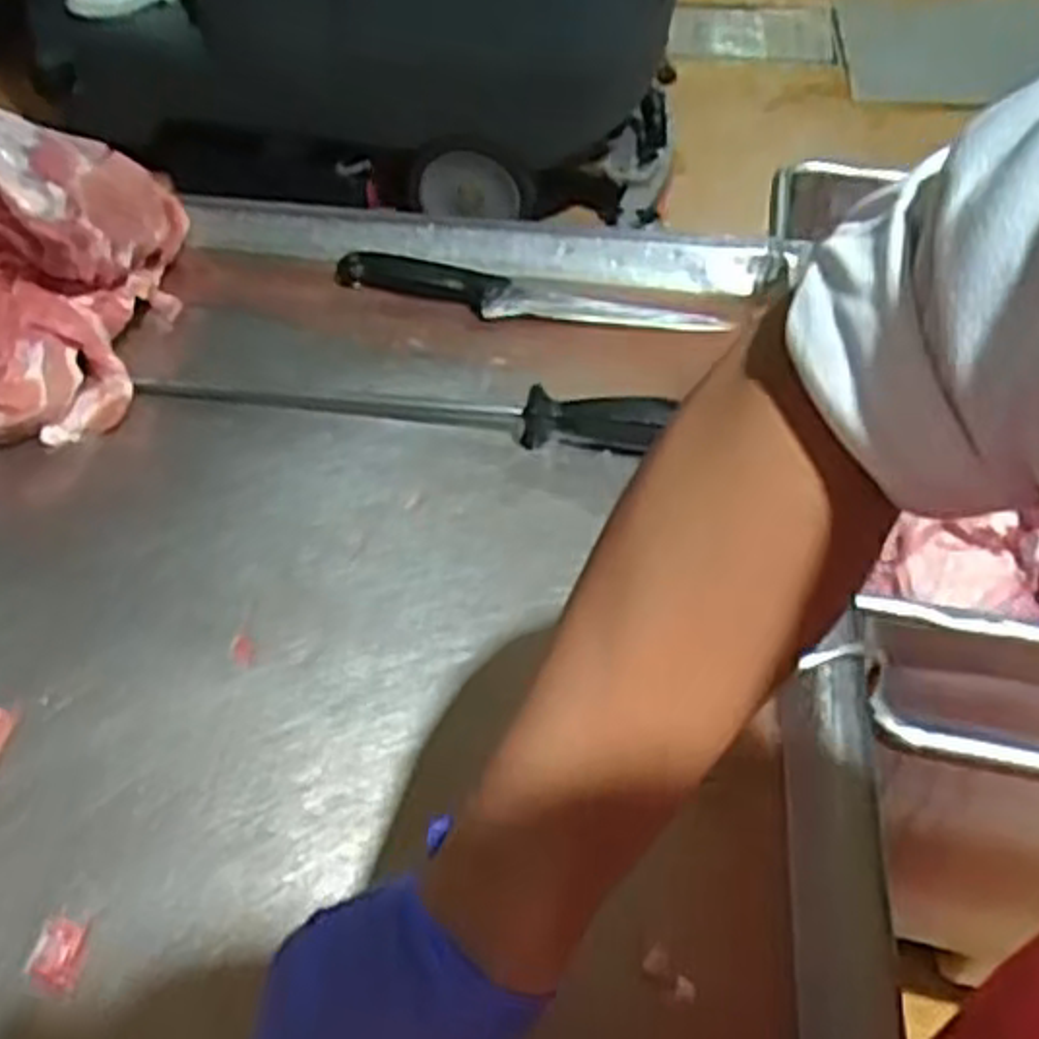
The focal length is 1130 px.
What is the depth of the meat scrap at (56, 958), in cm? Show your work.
Opposite edges: (71, 917), (44, 990)
True size: about 3.7 cm
Size in the image = sqrt((71 - 44)^2 + (990 - 917)^2) = 78 px
Depth = focal length * true size / size in the image = 1130 * 3.7 / 78 = 53.6 cm
